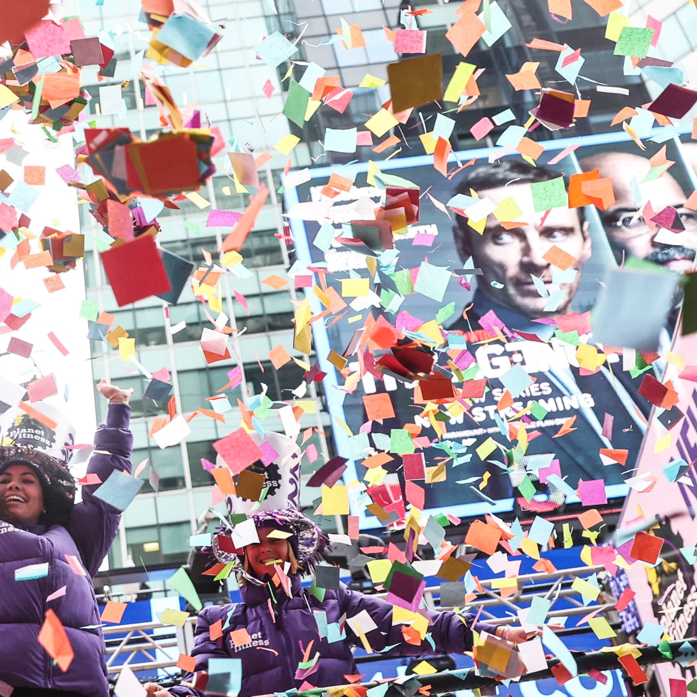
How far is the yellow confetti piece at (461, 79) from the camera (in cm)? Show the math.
Endpoints: (468, 62), (450, 102)
Actual size ≈ 12.7 cm
Size in the image = sqrt((468 - 450)^2 + (102 - 62)^2) = 44 px
Focal length ≈ 900 px
Depth = focal length * actual size / size in the image = 900 * 12.7 / 44 = 259.8 cm
